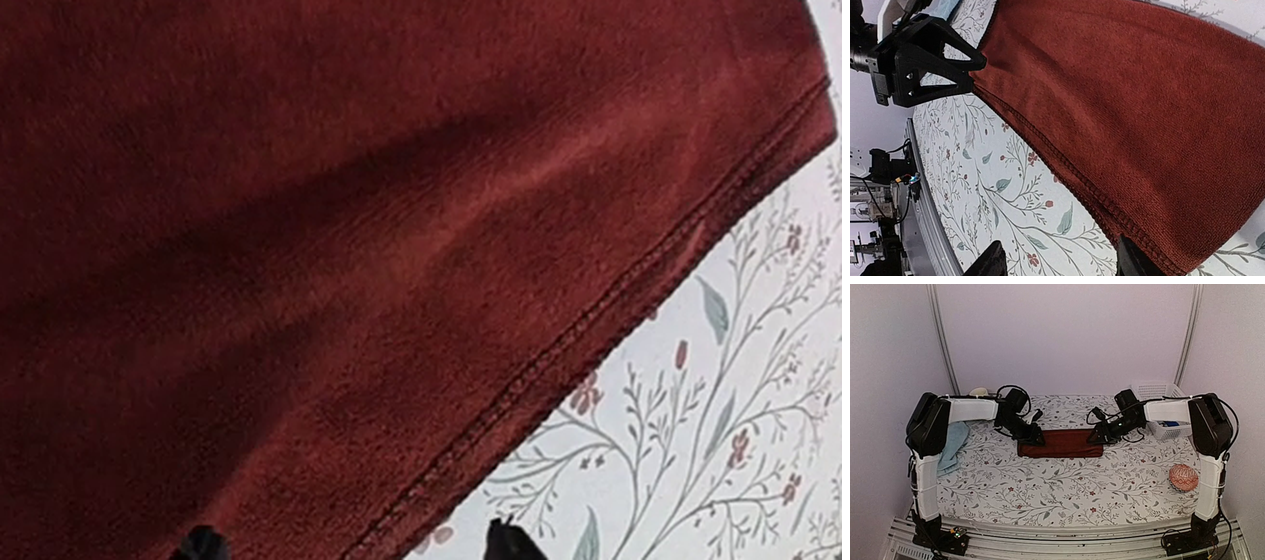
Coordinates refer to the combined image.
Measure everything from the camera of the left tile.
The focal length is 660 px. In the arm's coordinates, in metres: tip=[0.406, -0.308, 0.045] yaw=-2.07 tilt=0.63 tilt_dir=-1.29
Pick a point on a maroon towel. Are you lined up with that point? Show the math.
Maroon towel: at (268, 196)
Going straight down, the gripper lands at: (286, 485)
Error right in the picture: about -0.002 m
Error up in the picture: about 0.056 m
Picture right, in the arm's axes = (cos(yaw), sin(yaw)) = (cos(-2.07), sin(-2.07)) = (-0.479, -0.878)
Picture up, in the arm's axes = (-sin(yaw), cos(yaw)) = (0.878, -0.479)
Move = error right * picture right + error up * picture up = -0.002 * (-0.479, -0.878) + 0.056 * (0.878, -0.479) = (0.050, -0.025) m
Goal = tip + move = (0.406, -0.308) + (0.050, -0.025) = (0.456, -0.333) m
Distance to move = sqrt(0.050^2 + (-0.025)^2) = 0.056 m
Lined up (within 0.02 m)? 0.056 >= 0.02, so no
